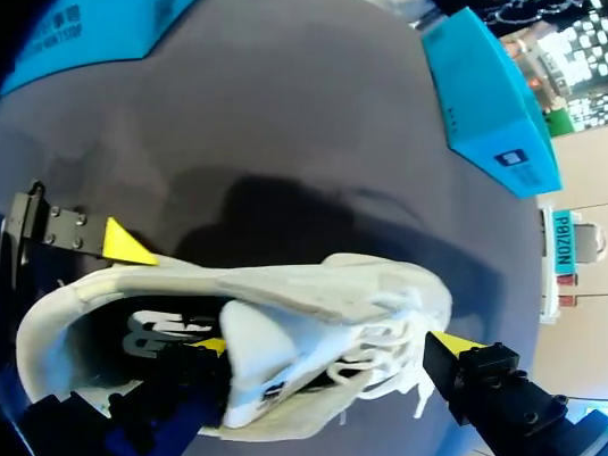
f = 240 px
Q1. Which object lies further away from the lens, the surface at (146, 154) or the tongue at pixel (259, 359)?
A1. the surface at (146, 154)

Q2. If I drew a straight line from the surface at (252, 188) to the tongue at pixel (259, 359), how long would it be?
A2. approx. 0.140 meters

Q3. Is the surface at (252, 188) in excess of 0.074 meters from the lens? Reply YES or NO.
A3. YES

Q4. Need depth of the surface at (493, 168) from the camera.
A4. approx. 0.324 meters

